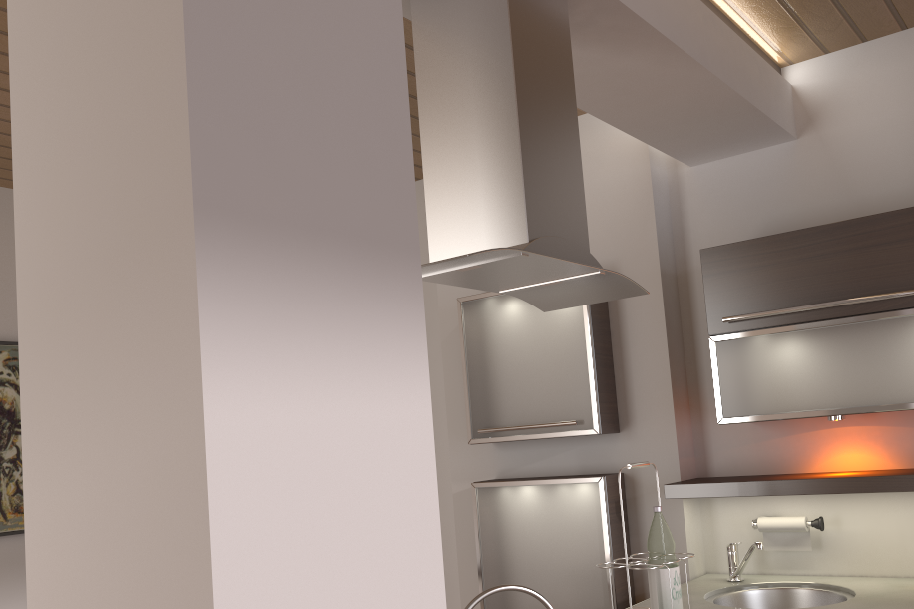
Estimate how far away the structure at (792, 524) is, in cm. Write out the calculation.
Endpoints: (751, 523), (824, 523)
Real size: about 25.2 cm
Apparent size = 824 - 751 = 73 px
Focal length: about 880 px
Distance from the camera = focal length * real size / apparent size = 880 * 25.2 / 73 = 303.8 cm
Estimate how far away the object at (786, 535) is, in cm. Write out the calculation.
Endpoints: (754, 525), (810, 525)
Real size: about 19.4 cm
Apparent size = 810 - 754 = 56 px
Distance from the camera = focal length * real size / apparent size = 880 * 19.4 / 56 = 304.9 cm
